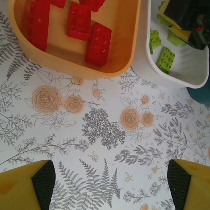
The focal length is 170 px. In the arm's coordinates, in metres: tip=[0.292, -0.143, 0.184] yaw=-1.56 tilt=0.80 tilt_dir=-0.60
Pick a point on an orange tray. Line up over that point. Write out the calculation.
Orange tray: pixel (76, 70)
Going straight down, the gripper lands at: (50, 149)
Gap right in the picture ~ 0.017 m
Gap up in the picture ~ 0.099 m
Picture right, in the arm's axes = (cos(yaw), sin(yaw)) = (cos(-1.56), sin(-1.56)) = (0.011, -1.000)
Picture up, in the arm's axes = (-sin(yaw), cos(yaw)) = (1.000, 0.011)
Move = gap right * picture right + gap up * picture up = 0.017 * (0.011, -1.000) + 0.099 * (1.000, 0.011) = (0.099, -0.016) m
New position = tip + move = (0.292, -0.143) + (0.099, -0.016) = (0.391, -0.159) m
Length of the move = sqrt(0.099**2 + (-0.016)**2) = 0.100 m
Lined up before the move (within 0.02 m)? 0.100 >= 0.02, so no
